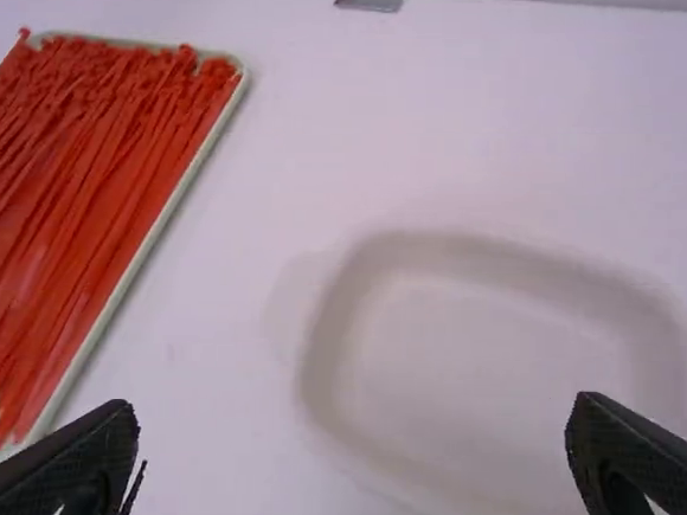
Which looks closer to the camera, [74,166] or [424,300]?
[424,300]

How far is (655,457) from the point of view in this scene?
6.8 cm

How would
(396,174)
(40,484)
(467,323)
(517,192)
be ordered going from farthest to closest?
(396,174) > (517,192) > (467,323) > (40,484)

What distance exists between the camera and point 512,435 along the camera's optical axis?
0.243 meters

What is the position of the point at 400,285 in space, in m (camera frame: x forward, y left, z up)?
(0.294, -0.036, -0.018)

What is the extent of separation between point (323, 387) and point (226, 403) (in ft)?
0.201

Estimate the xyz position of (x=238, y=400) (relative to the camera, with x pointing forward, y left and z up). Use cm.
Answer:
(27.7, 6.2, -8.5)

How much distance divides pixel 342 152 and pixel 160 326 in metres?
0.179

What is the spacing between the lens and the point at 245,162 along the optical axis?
363 millimetres

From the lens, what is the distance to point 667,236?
283 millimetres

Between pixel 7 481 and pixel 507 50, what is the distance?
16.33 inches

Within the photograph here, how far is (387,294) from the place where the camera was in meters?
0.292

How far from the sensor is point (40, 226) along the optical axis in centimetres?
35.0

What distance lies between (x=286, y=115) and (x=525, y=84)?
19.1 cm

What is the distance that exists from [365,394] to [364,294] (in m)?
0.060

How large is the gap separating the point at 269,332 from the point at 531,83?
0.897 feet

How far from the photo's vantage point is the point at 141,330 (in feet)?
1.012

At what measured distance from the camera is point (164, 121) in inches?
14.93

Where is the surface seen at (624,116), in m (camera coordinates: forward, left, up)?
(0.329, -0.204, 0.102)

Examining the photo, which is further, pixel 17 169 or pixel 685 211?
pixel 17 169

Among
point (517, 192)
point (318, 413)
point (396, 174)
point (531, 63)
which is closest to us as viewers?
point (318, 413)

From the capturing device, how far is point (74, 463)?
75 mm

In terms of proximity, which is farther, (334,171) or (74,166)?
(74,166)
